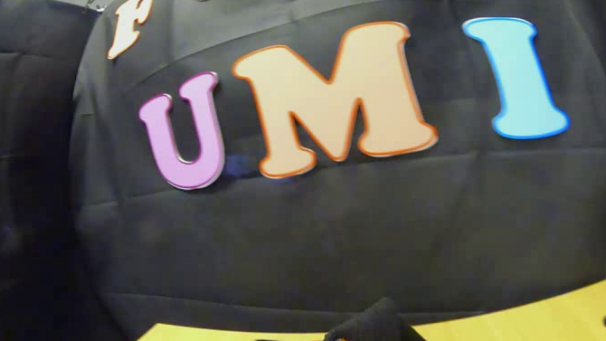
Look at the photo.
Query: What's the z-distance of point 126,242 from the camera? (in mm) A rough figure will do. Number only.
Result: 787
Query: Which of point 80,201 and point 356,125 is the camera farther from?
Result: point 80,201
Query: What distance separates point 266,202 from the camera? (in mm) A rough figure will do. Number only.
Result: 623
Query: Point 244,138: less than 1400 mm from camera?
Result: Yes
Query: Depth reading at point 203,90? (in mm) A rough figure will do. Number only.
Result: 666
Query: How much distance separates the camera from point 272,63? (in mm) A rough figure will do. Number only.
Result: 606
